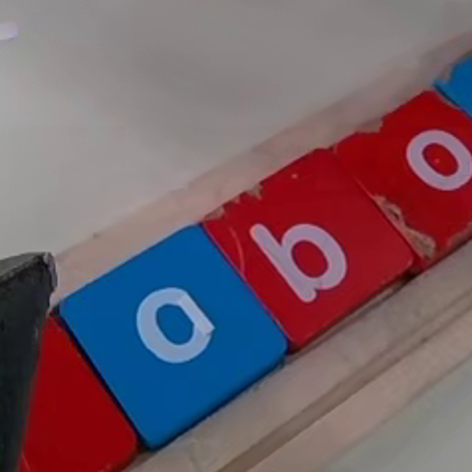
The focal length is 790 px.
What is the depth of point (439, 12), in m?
0.198
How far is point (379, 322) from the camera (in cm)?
15.4
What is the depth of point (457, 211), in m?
0.161
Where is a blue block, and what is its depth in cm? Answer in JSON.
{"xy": [169, 326], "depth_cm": 14.3}
